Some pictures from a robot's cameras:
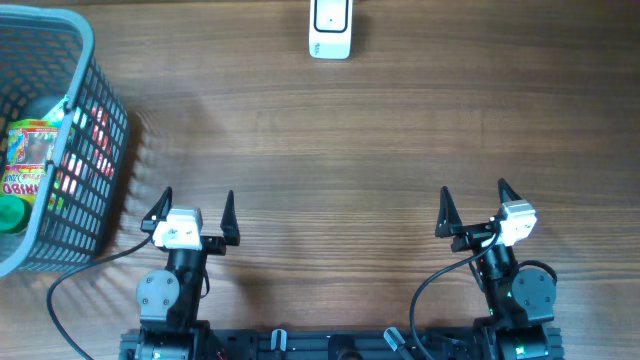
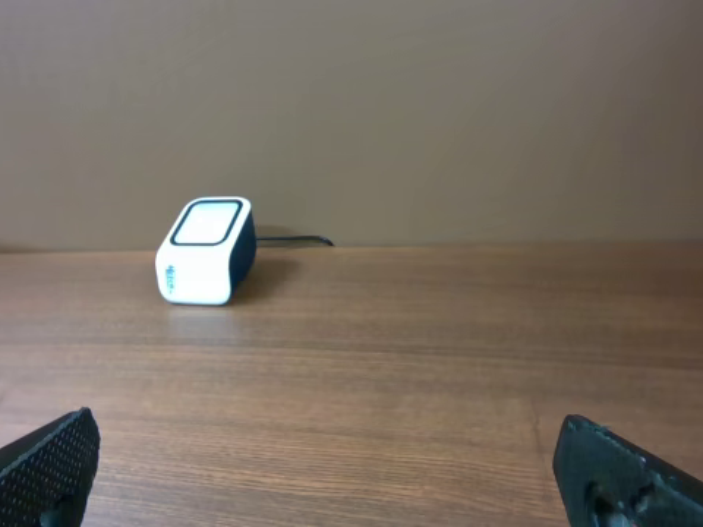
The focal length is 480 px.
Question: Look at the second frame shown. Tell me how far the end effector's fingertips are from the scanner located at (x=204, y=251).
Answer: 0.443 m.

